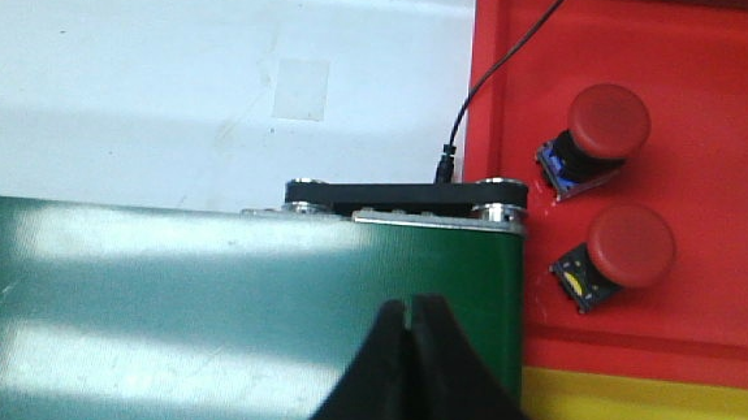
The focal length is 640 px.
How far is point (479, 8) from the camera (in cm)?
37.3
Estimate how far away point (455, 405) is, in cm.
7.8
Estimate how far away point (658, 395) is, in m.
0.32
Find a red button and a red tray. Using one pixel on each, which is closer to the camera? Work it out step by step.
Red button: at (630, 246), depth: about 27.7 cm
Red tray: at (720, 42), depth: about 40.1 cm
Depths: 27.7 < 40.1
Closer to the camera: red button
